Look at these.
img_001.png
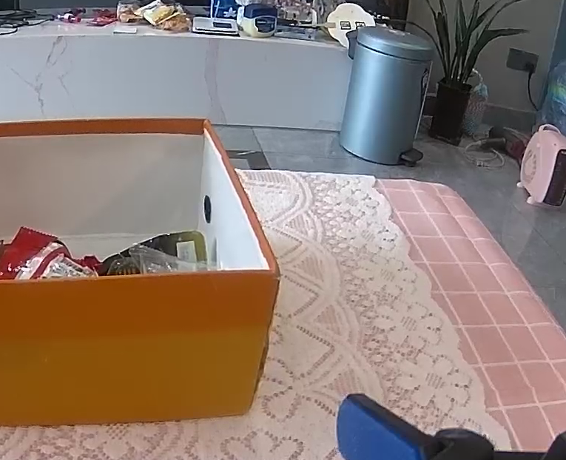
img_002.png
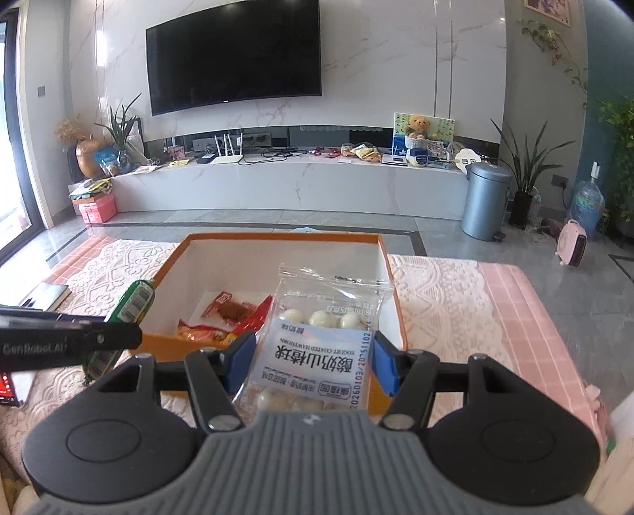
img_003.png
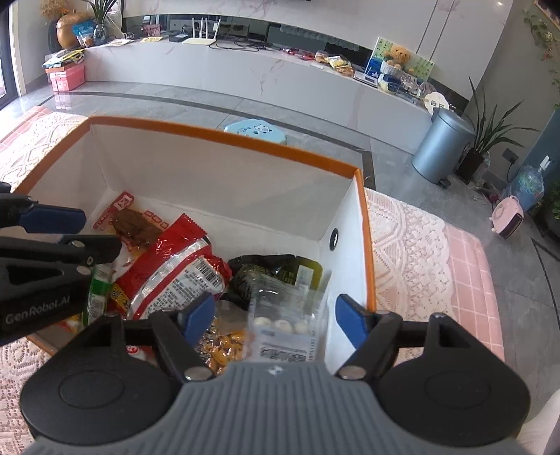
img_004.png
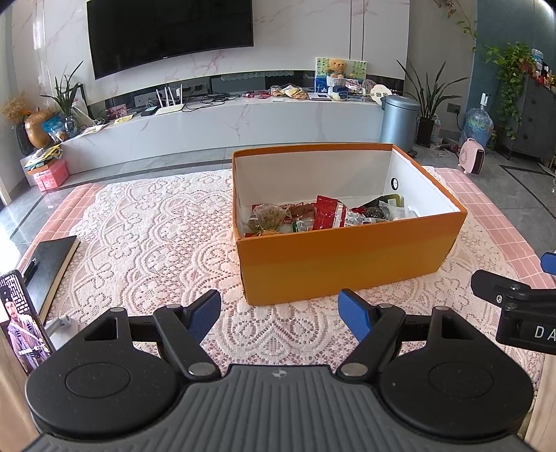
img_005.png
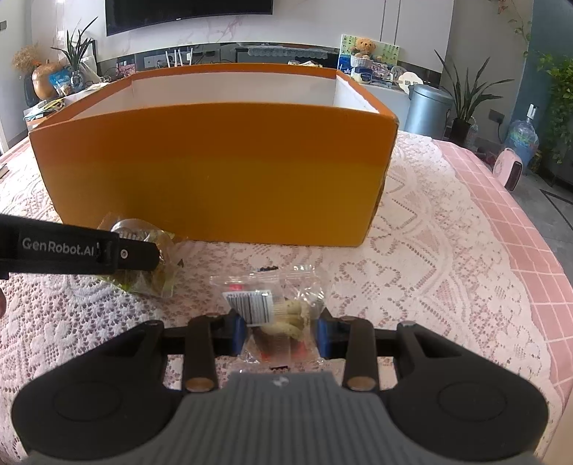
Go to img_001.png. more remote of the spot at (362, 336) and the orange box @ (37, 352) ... spot at (362, 336)
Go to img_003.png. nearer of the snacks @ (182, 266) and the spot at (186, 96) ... snacks @ (182, 266)
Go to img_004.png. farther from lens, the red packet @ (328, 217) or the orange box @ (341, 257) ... red packet
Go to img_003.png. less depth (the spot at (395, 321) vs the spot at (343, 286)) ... spot at (395, 321)
